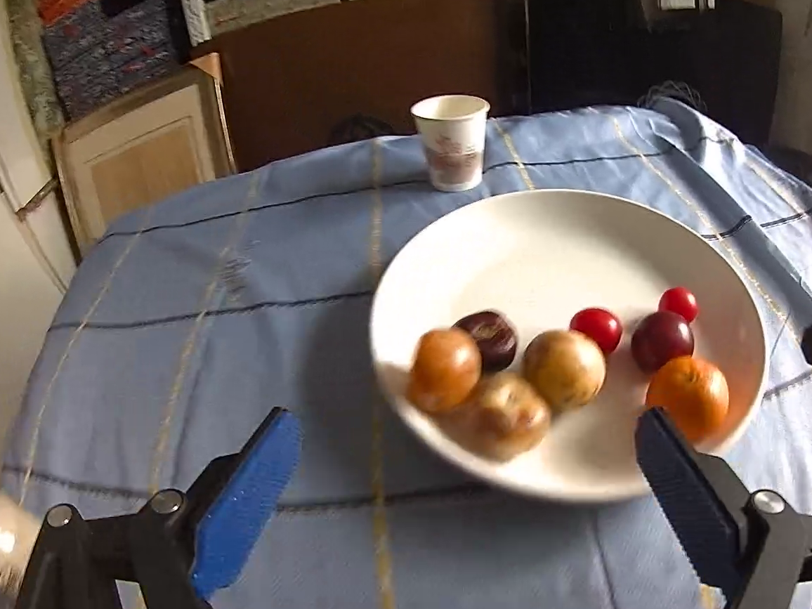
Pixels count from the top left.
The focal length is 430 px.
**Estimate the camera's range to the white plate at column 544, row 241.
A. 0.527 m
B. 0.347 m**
B.

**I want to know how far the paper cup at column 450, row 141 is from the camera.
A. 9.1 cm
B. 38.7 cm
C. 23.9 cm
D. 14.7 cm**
B.

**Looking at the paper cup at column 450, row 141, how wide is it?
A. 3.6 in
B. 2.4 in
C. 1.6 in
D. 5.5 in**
B.

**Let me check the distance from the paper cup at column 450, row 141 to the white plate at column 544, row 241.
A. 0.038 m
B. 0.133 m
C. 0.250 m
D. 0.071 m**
B.

